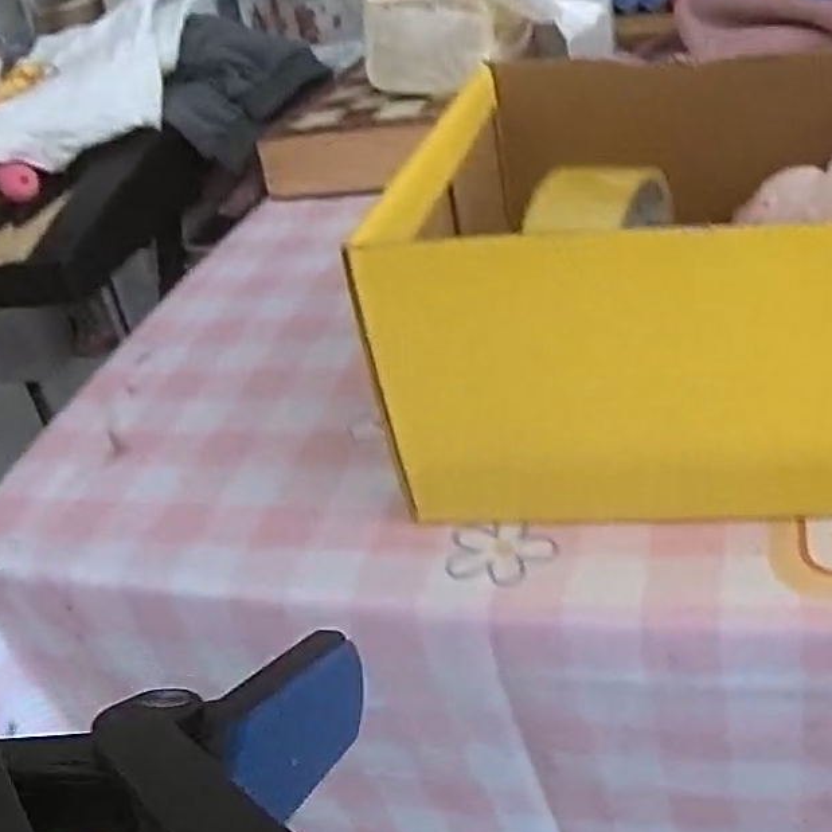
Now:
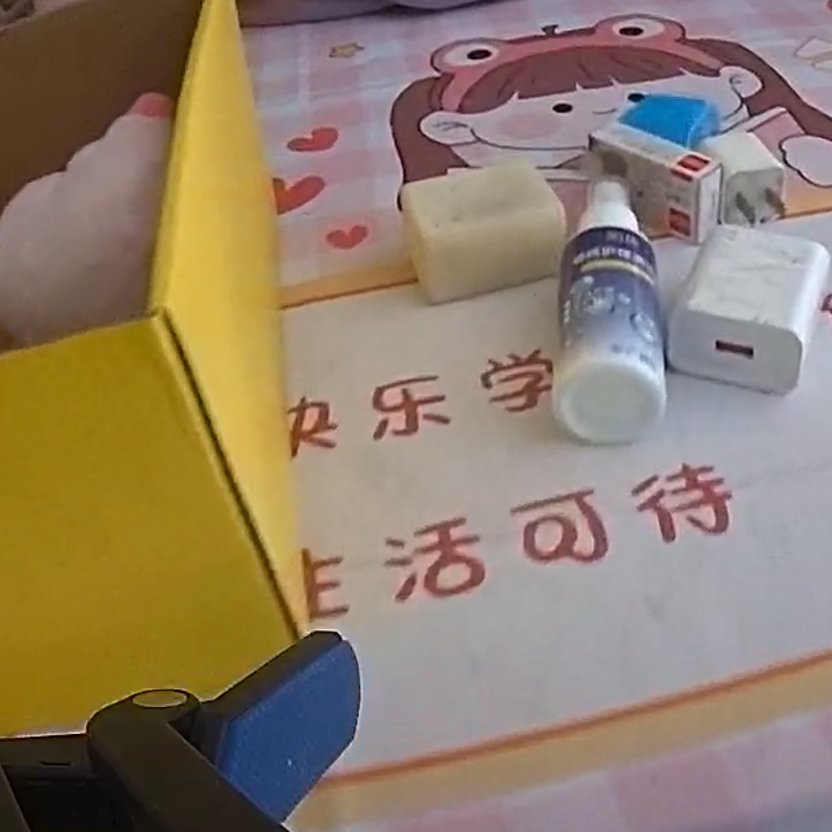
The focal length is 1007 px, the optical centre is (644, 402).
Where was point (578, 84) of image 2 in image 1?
out of view
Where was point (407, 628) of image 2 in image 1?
out of view
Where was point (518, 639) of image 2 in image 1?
out of view
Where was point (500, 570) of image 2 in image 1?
out of view
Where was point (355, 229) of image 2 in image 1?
out of view
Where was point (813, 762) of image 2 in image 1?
out of view
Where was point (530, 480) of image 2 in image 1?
out of view
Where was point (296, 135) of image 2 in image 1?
out of view
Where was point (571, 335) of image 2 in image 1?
out of view
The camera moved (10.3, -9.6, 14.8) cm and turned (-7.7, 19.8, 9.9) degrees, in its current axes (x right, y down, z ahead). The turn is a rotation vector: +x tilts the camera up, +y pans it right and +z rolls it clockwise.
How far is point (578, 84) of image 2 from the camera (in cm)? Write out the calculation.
In image 1: out of view, so can't triangulate
Estimated depth ≈ 48.7 cm
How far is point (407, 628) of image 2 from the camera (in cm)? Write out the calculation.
In image 1: out of view, so can't triangulate
Estimated depth ≈ 25.3 cm
